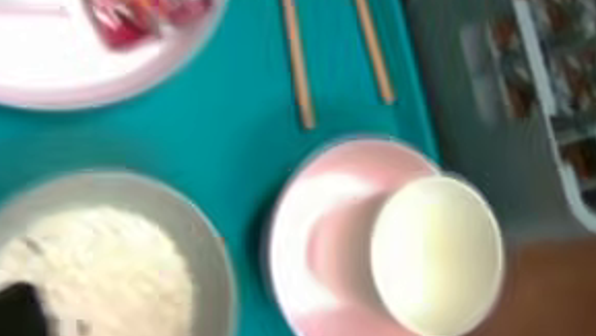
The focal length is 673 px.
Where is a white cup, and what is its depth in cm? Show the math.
Pixel: (435, 256)
Endpoints: (414, 179), (459, 335)
Apparent span = √((459 − 414)² + (335 − 179)²) = 162 px
Physical span ≈ 7.8 cm
Depth = focal length × physical span / apparent span = 673 × 7.8 / 162 = 32.4 cm
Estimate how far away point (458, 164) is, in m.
0.423
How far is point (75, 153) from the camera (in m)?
0.336
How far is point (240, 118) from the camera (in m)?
0.381
